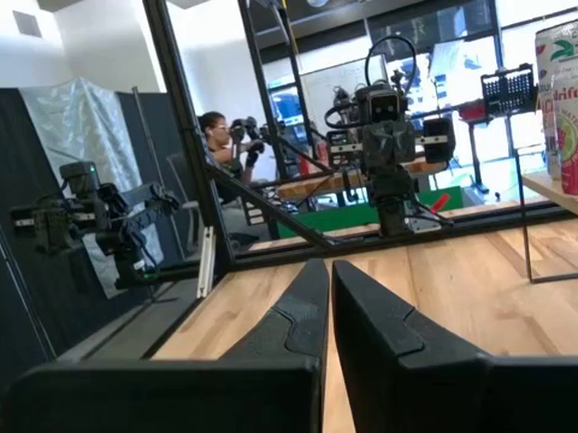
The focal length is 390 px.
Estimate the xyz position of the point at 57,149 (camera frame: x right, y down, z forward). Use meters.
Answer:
(-1.617, -0.467, 2.759)

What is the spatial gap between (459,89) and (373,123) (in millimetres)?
3620

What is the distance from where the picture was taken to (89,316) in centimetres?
293.9

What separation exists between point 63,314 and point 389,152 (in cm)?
288.5

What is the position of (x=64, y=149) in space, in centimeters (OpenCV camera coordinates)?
(-159.7, -47.6, 281.2)

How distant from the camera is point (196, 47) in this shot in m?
3.869

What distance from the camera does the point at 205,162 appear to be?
0.791 meters

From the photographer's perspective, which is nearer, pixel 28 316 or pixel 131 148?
pixel 28 316

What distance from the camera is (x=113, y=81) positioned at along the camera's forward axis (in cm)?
349.2

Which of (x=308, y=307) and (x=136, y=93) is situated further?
(x=136, y=93)

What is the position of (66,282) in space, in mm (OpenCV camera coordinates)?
(-1563, 462, 2783)

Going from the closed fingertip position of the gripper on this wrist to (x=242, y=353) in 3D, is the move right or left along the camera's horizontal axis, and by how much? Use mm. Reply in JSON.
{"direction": "left", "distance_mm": 20}

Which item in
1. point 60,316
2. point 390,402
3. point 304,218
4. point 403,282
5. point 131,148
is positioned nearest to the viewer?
point 390,402

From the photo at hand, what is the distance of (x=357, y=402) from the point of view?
0.261 feet

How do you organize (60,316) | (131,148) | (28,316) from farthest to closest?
(131,148), (60,316), (28,316)

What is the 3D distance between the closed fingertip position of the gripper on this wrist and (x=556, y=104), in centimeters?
31.9

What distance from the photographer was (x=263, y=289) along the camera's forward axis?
717mm

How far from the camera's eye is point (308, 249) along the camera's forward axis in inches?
32.01

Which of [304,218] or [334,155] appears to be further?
[304,218]

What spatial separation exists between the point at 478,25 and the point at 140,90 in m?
3.180

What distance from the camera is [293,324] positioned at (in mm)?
69

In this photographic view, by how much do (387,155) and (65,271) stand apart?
2.851 metres

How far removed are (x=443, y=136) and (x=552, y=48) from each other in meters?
0.223

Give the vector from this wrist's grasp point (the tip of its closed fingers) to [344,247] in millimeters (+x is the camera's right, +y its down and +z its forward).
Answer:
(99, 43, 674)

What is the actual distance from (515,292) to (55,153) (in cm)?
300.4

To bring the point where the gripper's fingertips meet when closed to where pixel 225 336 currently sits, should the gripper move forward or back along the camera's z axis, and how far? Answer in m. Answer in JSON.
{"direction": "forward", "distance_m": 0.463}

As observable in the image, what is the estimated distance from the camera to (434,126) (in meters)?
0.596
